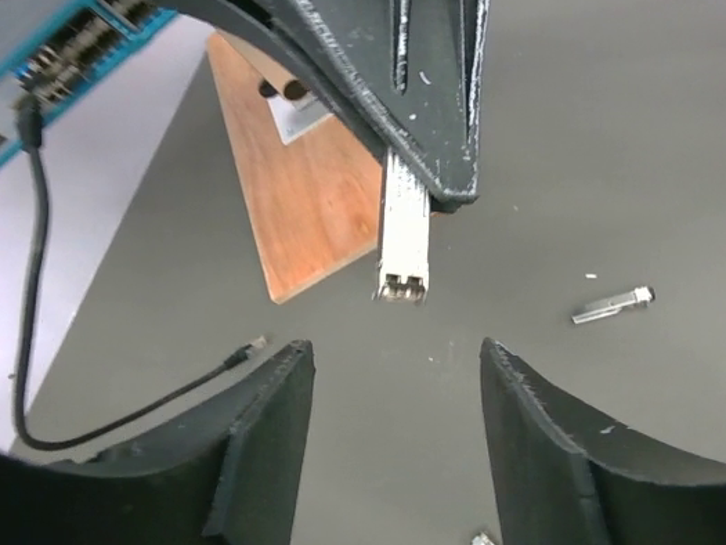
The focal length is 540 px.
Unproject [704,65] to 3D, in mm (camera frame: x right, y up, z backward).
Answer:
(283, 171, -432)

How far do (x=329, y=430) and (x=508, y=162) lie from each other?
285 mm

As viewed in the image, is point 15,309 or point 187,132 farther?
point 187,132

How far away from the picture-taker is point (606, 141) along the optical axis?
0.447m

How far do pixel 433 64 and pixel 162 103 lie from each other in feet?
2.204

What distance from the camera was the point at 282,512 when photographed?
0.111 meters

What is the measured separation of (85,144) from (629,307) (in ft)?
2.068

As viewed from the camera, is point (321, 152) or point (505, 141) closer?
point (505, 141)

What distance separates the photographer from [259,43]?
17.8 centimetres

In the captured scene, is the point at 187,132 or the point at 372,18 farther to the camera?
the point at 187,132

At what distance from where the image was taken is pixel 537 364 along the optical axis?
0.405 metres

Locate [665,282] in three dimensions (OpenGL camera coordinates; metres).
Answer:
(0.223, -0.008, -0.383)

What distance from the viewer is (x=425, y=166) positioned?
0.155 m

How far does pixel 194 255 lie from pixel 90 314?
6.50 inches

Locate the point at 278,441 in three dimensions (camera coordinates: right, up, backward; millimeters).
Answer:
(-16, -33, -106)

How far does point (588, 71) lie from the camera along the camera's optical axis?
18.92 inches

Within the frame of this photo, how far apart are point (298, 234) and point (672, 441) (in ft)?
1.227

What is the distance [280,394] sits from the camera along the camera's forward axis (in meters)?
0.106

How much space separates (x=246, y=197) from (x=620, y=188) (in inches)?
15.11

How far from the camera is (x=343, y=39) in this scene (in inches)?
6.07

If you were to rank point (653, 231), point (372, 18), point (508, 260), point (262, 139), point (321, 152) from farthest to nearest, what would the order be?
1. point (262, 139)
2. point (321, 152)
3. point (508, 260)
4. point (653, 231)
5. point (372, 18)

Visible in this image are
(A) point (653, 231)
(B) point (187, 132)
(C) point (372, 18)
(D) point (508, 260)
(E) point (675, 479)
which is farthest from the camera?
(B) point (187, 132)

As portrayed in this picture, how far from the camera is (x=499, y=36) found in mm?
542
